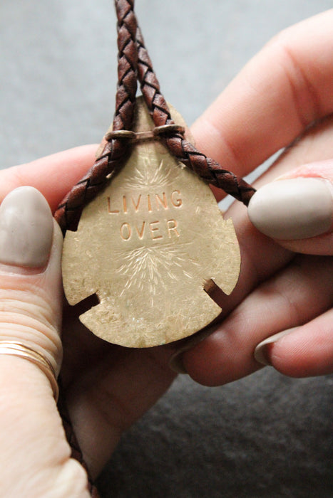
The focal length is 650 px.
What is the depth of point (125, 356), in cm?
15.3
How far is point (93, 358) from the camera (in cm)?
15.4
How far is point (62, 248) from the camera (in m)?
0.13
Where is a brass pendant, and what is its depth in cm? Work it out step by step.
Pixel: (150, 250)
Opposite edges: (135, 346), (172, 109)
Apparent size = √((172 − 135)² + (346 − 109)²) = 240 px
Real size ≈ 4.7 cm
Distance from the camera = focal length × real size ÷ apparent size = 650 × 4.7 ÷ 240 = 12.7 cm
